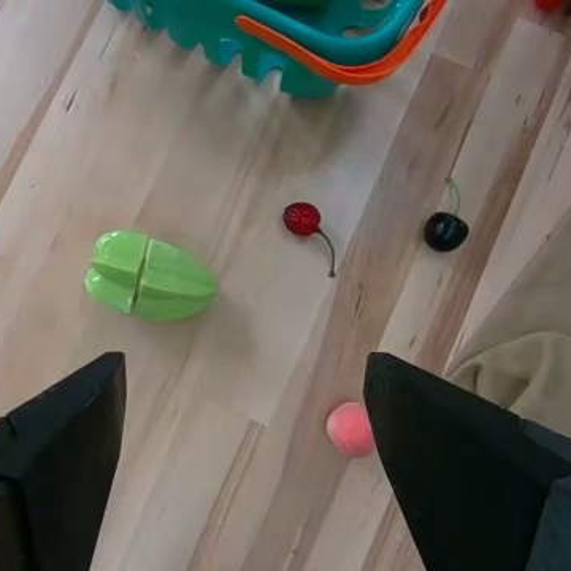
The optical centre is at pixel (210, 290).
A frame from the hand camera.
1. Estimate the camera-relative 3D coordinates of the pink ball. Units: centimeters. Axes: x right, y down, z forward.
[8.2, 8.2, 30.2]
